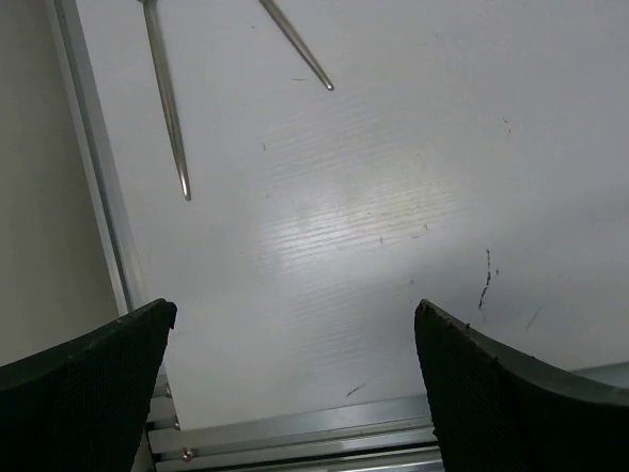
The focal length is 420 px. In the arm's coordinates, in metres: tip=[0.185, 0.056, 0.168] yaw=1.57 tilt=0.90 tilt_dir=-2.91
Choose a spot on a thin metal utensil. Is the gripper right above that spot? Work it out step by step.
Thin metal utensil: pixel (310, 58)
Going straight down, the gripper lands at: (361, 280)
Error right in the image: about -0.037 m
Error up in the image: about 0.161 m
Image right, in the arm's axes = (cos(yaw), sin(yaw)) = (cos(1.57), sin(1.57)) = (0.001, 1.000)
Image up, in the arm's axes = (-sin(yaw), cos(yaw)) = (-1.000, 0.001)
Move = error right * image right + error up * image up = -0.037 * (0.001, 1.000) + 0.161 * (-1.000, 0.001) = (-0.161, -0.037) m
Target = tip + move = (0.185, 0.056) + (-0.161, -0.037) = (0.024, 0.019) m
Length of the move = sqrt((-0.161)^2 + (-0.037)^2) = 0.165 m
Lined up (within 0.02 m)? 0.165 >= 0.02, so no
